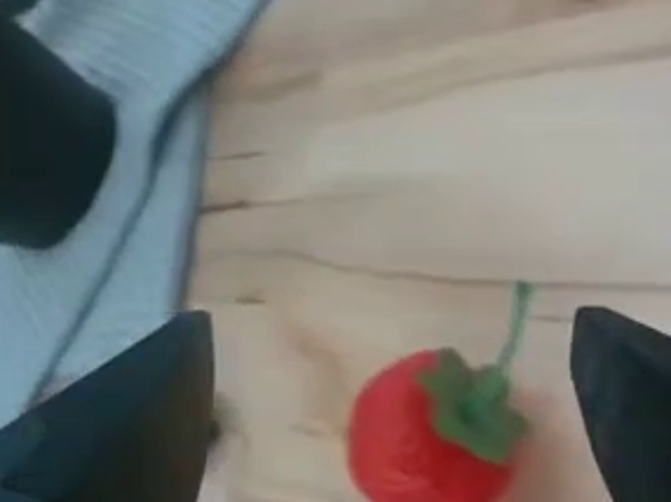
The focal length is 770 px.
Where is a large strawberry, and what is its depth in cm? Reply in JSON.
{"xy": [437, 423], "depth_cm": 15.9}
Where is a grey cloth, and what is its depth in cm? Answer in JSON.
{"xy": [3, 315], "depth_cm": 35.5}
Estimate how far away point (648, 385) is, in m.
0.084
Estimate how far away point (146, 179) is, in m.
0.317
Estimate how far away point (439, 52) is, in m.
0.244
